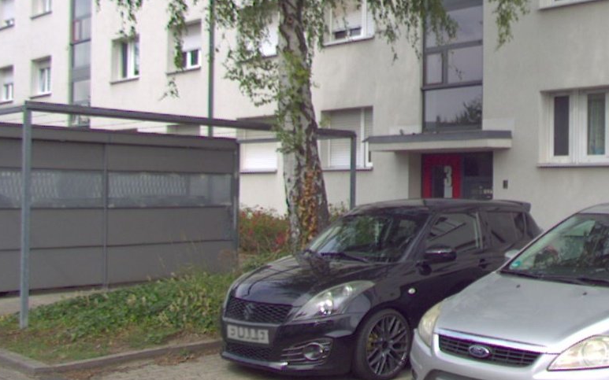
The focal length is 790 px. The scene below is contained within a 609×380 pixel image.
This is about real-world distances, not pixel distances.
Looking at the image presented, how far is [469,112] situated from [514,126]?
3435 millimetres

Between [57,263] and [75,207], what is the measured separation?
0.79m

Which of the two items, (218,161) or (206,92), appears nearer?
(218,161)

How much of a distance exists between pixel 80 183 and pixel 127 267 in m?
1.40

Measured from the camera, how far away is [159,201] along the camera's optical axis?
12924 mm

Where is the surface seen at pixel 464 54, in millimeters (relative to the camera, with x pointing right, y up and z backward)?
(3535, 2923, -17067)

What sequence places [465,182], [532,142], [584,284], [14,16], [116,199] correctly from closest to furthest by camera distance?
[584,284]
[116,199]
[532,142]
[465,182]
[14,16]

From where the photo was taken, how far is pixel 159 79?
2371 centimetres

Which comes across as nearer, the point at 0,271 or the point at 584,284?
the point at 584,284

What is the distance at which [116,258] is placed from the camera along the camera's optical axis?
12.5m

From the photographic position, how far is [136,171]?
1267 centimetres

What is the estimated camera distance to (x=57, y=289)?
39.4 ft

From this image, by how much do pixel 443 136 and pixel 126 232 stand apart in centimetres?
556

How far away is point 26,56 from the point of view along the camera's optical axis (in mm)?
31179

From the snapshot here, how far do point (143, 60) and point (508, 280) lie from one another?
2067cm

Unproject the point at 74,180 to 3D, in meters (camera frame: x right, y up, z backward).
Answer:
(-3.18, 0.14, -12.20)

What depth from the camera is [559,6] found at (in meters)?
13.0

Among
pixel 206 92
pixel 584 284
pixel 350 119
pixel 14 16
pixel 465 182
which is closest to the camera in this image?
pixel 584 284

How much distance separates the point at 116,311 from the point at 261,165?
1171cm

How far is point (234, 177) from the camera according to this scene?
13.7m

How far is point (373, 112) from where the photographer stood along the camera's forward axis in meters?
16.7

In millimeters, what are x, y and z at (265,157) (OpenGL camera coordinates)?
(-888, 786, -20197)
